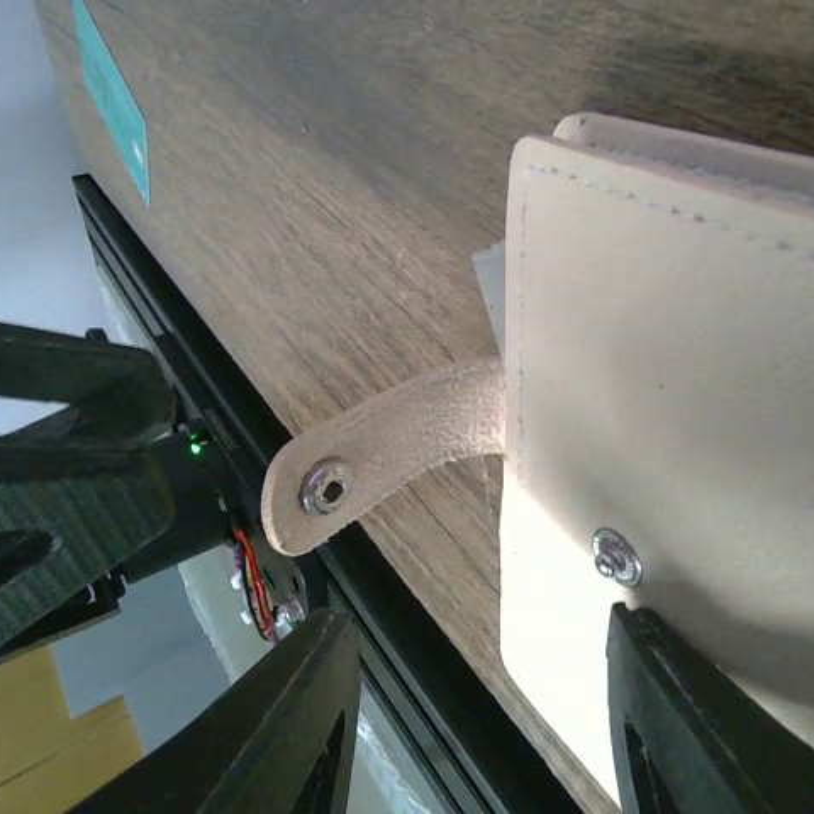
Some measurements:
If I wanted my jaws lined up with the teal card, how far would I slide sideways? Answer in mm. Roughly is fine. It comes to 175 millimeters left.
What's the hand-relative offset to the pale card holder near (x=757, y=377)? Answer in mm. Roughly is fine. Travel 25 millimeters right, 48 millimeters up and 14 millimeters back.
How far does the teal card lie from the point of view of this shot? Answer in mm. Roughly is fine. The teal card sits about 308 millimeters away.
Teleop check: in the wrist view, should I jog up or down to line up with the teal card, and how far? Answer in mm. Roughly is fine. You need 73 millimeters up.
